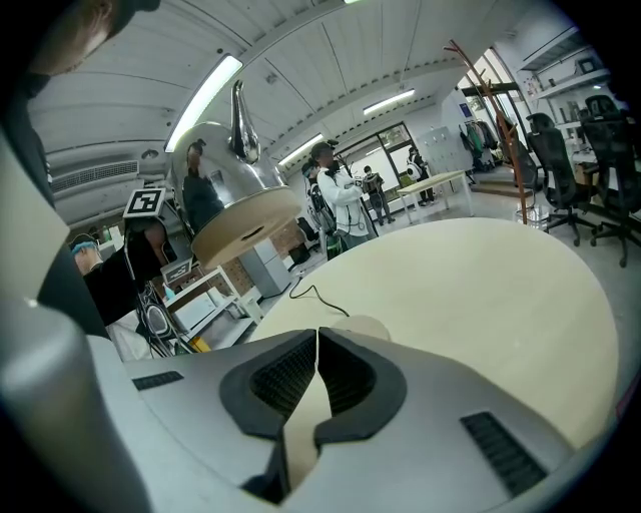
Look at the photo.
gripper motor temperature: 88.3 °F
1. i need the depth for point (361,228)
Around 1.32 m.
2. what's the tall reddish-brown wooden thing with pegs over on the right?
a coat rack
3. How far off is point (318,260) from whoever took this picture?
Around 3.83 m.
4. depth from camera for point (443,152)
Around 3.01 m.
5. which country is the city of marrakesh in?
morocco
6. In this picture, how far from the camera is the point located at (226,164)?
Around 0.13 m.
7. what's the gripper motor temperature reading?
the gripper motor is at 88.3 °F.
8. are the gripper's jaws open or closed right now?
mostly closed
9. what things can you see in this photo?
round table, office chairs, people, coat rack, ceiling lights, shelves
